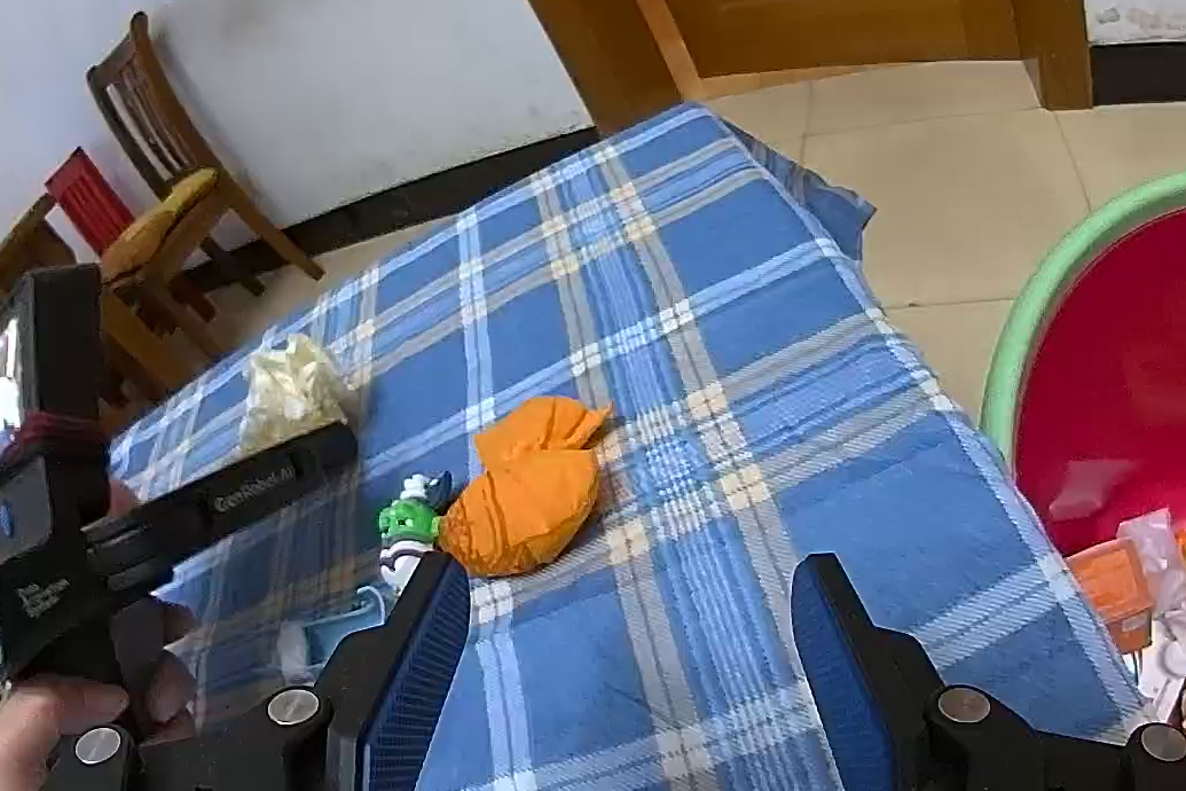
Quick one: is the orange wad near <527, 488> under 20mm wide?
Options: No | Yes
No
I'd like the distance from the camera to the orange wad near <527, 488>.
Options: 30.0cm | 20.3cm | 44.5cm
20.3cm
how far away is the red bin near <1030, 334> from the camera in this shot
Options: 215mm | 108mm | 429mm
215mm
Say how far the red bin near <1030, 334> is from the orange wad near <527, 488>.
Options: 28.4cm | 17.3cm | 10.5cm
17.3cm
